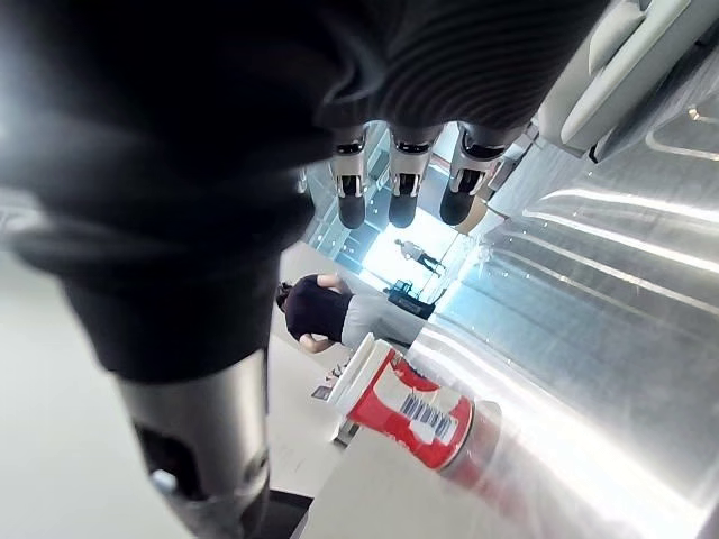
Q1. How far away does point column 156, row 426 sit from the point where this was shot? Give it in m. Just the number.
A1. 0.066

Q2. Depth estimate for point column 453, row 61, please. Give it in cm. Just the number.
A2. 6.8

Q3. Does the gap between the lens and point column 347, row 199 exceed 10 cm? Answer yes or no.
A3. Yes

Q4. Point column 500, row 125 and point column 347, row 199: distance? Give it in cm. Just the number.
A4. 10.3

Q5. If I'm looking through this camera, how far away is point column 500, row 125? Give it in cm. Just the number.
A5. 9.5

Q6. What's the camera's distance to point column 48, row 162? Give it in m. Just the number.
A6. 0.044

